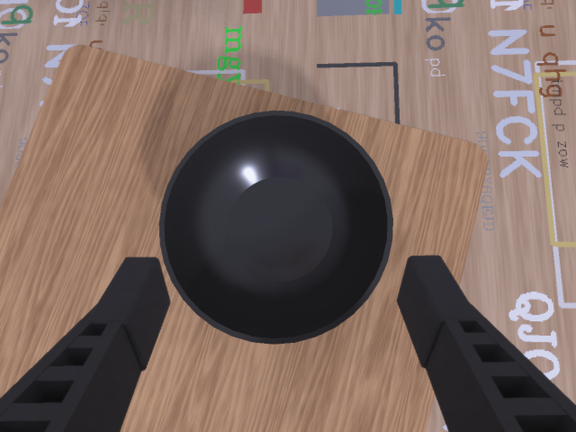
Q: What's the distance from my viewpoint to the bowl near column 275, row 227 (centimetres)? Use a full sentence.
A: The scene depth at the bowl near column 275, row 227 is 21.7 cm.
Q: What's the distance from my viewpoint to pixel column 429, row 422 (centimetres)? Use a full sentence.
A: The scene depth at pixel column 429, row 422 is 19.9 cm.
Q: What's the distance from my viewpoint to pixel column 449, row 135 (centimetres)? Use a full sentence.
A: The scene depth at pixel column 449, row 135 is 22.3 cm.
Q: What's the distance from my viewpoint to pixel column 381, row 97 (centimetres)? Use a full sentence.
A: The scene depth at pixel column 381, row 97 is 23.0 cm.
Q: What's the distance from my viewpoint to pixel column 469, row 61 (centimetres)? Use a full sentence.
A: The scene depth at pixel column 469, row 61 is 23.0 cm.
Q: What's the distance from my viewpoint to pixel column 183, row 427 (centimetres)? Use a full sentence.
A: The scene depth at pixel column 183, row 427 is 20.7 cm.
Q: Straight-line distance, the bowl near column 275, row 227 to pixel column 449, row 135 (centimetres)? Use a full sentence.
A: From the bowl near column 275, row 227 to pixel column 449, row 135 it is 13.3 cm.
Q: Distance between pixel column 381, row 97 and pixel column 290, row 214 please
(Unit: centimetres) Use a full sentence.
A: As the crow flies, pixel column 381, row 97 to pixel column 290, row 214 is 10.4 cm.
